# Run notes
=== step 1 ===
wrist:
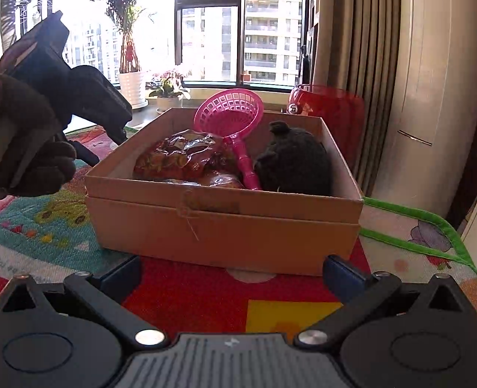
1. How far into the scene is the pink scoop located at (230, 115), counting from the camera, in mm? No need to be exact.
324 millimetres
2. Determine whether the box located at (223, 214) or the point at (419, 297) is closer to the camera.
the point at (419, 297)
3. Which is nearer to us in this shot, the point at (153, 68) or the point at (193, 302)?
the point at (193, 302)
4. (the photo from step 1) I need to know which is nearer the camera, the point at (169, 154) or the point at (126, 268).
the point at (126, 268)
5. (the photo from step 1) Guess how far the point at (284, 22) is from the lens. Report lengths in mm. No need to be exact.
2432 millimetres
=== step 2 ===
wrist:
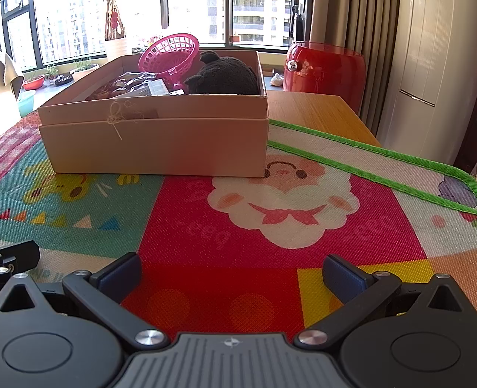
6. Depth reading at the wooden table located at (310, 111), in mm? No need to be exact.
361 millimetres
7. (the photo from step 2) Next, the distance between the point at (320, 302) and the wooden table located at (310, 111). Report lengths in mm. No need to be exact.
286 millimetres
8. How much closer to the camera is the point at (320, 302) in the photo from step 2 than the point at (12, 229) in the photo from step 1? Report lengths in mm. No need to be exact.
83 millimetres
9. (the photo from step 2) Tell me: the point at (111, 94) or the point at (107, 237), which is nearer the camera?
the point at (107, 237)
